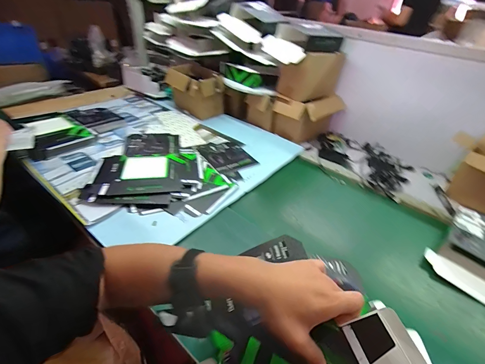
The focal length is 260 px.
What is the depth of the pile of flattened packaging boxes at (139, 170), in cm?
84.0
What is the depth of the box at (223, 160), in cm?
92.5
